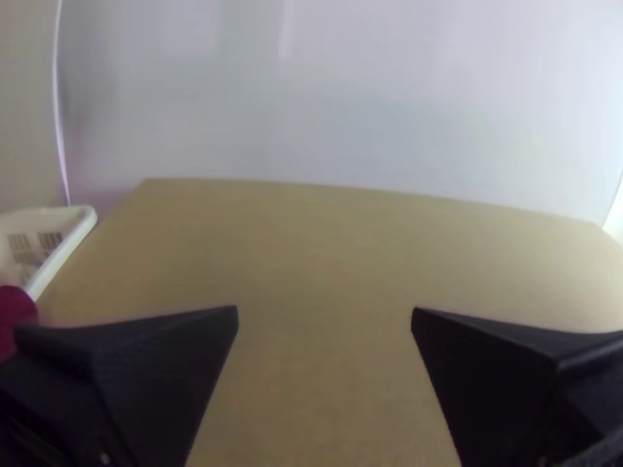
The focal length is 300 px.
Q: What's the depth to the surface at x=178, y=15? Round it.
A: About 0.45 m.
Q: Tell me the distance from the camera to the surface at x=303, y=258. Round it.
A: About 0.35 m.
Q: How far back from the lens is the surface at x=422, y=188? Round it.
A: About 0.68 m.
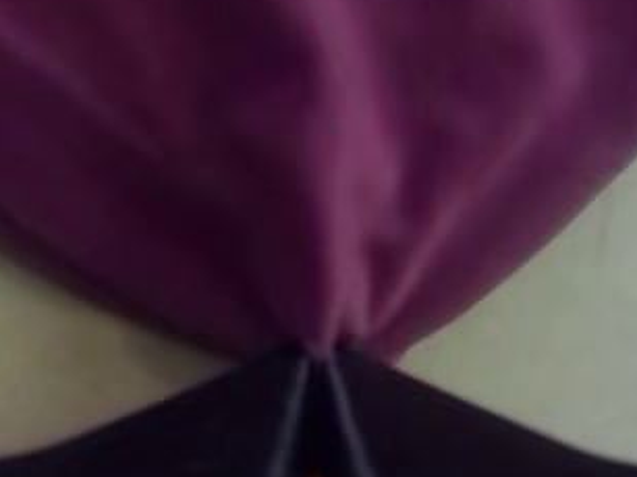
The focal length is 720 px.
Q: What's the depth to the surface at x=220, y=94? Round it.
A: About 0.10 m.
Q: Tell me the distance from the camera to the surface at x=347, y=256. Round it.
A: About 0.11 m.
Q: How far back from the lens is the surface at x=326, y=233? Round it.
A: About 0.10 m.
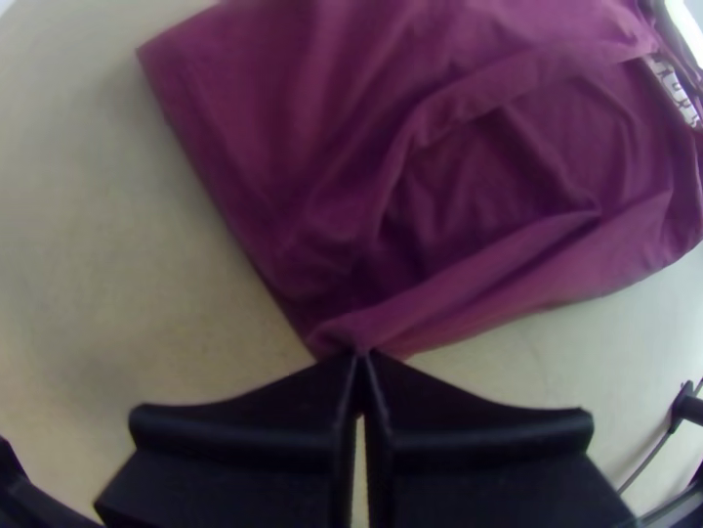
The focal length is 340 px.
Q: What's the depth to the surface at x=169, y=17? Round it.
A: About 0.15 m.
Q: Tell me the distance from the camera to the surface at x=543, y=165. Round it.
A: About 0.17 m.
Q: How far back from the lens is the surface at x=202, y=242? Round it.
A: About 0.15 m.
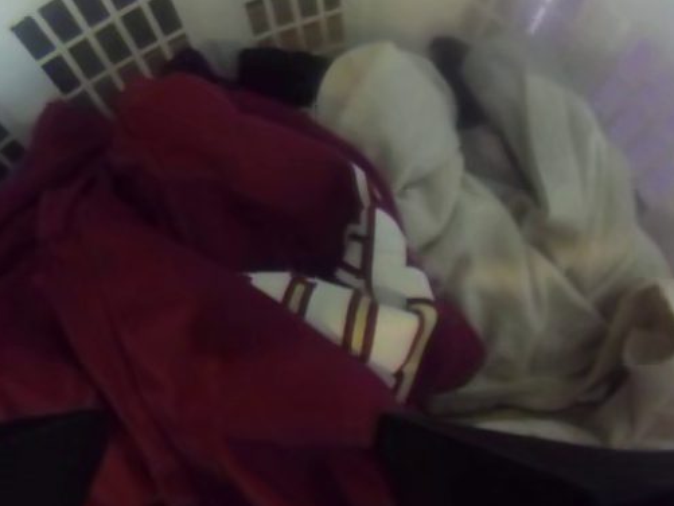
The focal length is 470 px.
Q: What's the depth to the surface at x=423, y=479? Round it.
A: About 0.09 m.
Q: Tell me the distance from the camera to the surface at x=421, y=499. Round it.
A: About 0.09 m.
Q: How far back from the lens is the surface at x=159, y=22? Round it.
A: About 0.28 m.
